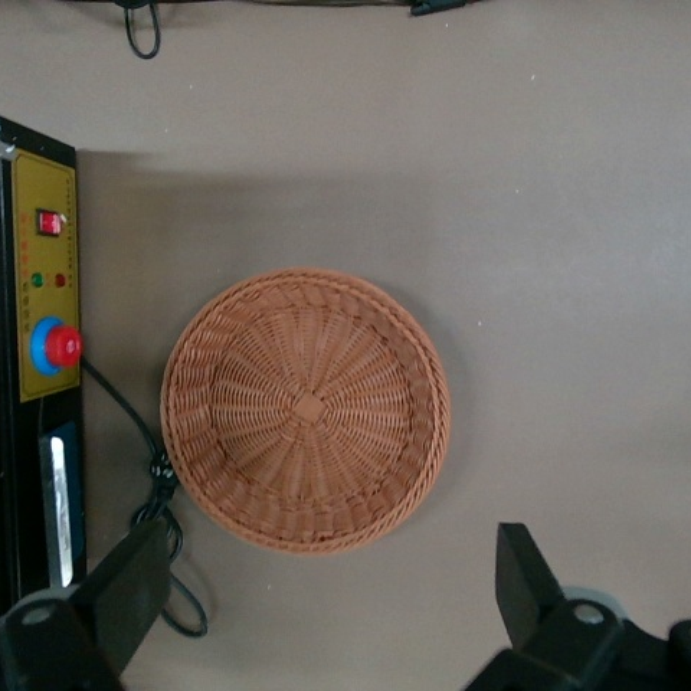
- Give the pixel coordinates of the basket. Return JSON.
- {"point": [305, 409]}
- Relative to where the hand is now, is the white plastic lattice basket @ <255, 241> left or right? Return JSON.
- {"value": null}
